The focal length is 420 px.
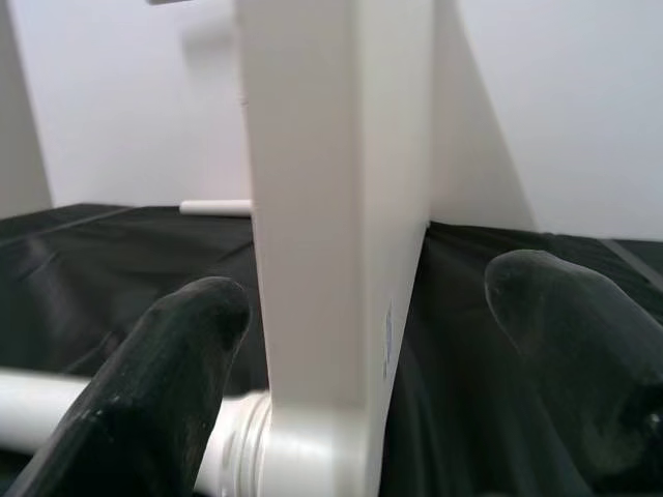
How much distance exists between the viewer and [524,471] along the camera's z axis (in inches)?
6.34

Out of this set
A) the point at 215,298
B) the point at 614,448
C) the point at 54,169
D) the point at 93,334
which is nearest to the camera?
the point at 614,448

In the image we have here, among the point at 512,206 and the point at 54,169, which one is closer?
the point at 512,206

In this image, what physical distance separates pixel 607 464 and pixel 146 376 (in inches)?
2.79

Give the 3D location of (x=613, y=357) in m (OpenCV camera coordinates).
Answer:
(0.041, 0.016, 0.061)

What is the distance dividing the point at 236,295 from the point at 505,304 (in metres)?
0.061

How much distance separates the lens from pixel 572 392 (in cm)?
6.9

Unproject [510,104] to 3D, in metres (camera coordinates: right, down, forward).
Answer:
(0.221, -0.177, 0.522)

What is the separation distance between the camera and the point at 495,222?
562 mm

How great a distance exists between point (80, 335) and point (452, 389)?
0.221 meters

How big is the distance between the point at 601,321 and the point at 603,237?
553 millimetres

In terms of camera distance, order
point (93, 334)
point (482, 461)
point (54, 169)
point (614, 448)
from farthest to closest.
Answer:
point (54, 169) > point (93, 334) > point (482, 461) > point (614, 448)

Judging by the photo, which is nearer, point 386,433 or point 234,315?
point 234,315

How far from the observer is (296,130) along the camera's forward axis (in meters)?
0.101

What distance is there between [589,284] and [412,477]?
0.385 ft

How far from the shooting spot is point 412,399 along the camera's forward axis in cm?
20.4

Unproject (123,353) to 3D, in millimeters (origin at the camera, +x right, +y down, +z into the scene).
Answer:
(-33, 17, 65)

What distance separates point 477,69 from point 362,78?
0.487 m

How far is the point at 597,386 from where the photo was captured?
6.3 centimetres

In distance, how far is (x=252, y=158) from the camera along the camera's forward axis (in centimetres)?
10.2

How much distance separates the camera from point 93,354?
0.233 m

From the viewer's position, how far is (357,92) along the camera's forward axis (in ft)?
0.332

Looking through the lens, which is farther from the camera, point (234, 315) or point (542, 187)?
point (542, 187)
